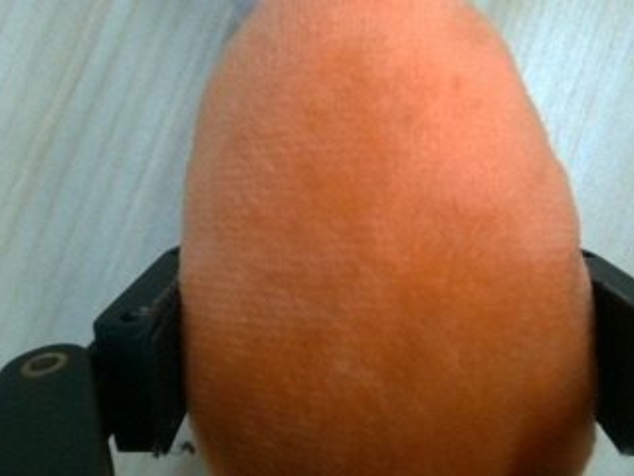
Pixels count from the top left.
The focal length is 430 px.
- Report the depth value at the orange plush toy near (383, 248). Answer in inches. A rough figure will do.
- 2 inches
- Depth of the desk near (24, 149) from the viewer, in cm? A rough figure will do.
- 11 centimetres
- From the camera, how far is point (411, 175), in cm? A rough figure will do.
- 6 centimetres
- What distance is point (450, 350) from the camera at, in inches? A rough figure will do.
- 2 inches
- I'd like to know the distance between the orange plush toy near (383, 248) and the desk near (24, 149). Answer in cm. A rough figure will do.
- 10 centimetres
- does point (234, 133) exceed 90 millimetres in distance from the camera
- No
